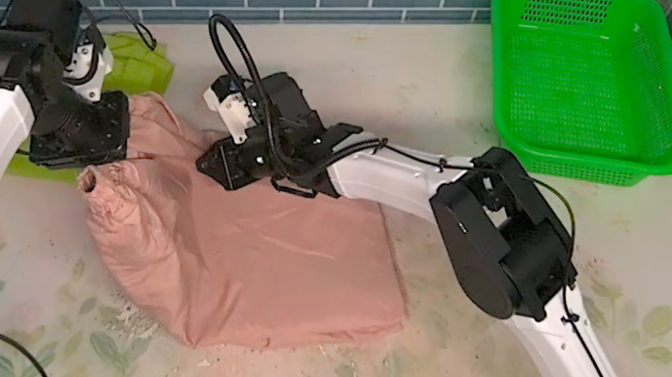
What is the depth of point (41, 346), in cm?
88.8
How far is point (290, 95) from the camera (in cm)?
85.1
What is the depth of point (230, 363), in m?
0.872
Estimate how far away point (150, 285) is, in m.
0.818
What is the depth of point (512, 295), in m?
0.615
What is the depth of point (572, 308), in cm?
64.1
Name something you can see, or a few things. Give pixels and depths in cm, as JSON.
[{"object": "green plastic basket", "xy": [588, 74], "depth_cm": 118.2}]
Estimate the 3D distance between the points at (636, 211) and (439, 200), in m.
0.536
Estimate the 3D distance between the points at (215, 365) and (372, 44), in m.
0.596
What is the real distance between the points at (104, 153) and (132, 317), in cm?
30.1
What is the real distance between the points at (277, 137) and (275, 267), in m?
0.207
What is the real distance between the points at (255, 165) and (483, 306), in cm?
36.0
